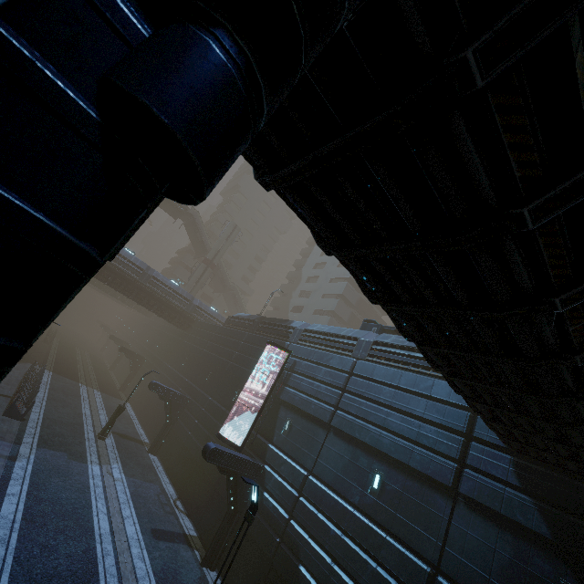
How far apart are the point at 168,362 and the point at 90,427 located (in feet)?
39.7

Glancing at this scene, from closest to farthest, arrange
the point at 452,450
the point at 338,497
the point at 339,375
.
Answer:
the point at 452,450
the point at 338,497
the point at 339,375

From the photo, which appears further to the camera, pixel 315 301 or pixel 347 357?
pixel 315 301

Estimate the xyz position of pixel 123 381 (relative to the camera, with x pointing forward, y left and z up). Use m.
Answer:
(41.28, 23.80, -12.71)

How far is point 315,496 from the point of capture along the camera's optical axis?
12.8 metres

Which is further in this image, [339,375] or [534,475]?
[339,375]

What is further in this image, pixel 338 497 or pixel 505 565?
pixel 338 497

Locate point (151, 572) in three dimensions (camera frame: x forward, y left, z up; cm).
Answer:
(1190, 571, -1143)

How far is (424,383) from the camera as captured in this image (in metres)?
12.5

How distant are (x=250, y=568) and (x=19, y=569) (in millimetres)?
8615

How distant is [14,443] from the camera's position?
1530cm

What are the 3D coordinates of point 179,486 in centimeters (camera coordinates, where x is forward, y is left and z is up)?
(1977, 763, -1319)

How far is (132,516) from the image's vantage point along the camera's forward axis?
14734mm

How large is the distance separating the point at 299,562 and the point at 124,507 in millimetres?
9494

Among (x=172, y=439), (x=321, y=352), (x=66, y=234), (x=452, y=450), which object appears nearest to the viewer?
(x=66, y=234)

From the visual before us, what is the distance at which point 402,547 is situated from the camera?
9914 millimetres

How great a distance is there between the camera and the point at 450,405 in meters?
11.6

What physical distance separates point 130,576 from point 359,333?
1470 centimetres

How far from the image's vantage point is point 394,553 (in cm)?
987

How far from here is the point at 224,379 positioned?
78.5ft

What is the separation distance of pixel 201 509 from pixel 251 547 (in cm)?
501

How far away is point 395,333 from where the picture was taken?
762 inches

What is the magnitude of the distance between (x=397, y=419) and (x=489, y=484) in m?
3.69
